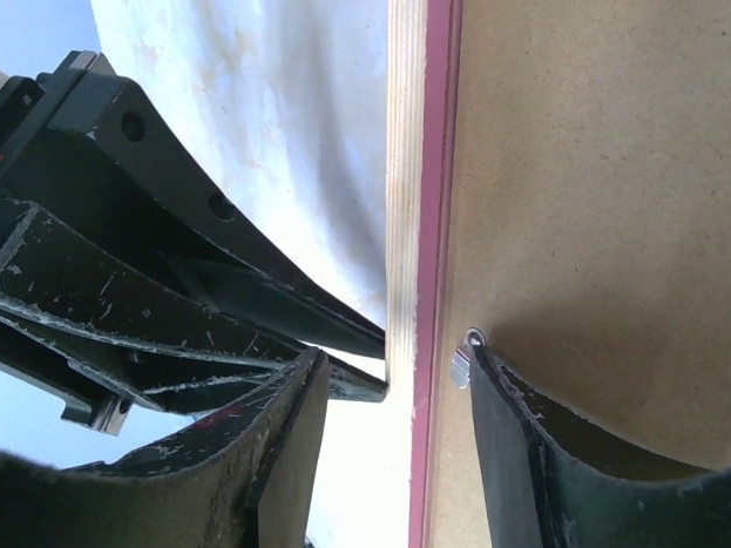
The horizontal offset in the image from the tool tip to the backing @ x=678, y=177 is 5.0 cm right.
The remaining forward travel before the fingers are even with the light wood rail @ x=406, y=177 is 3.0 cm.
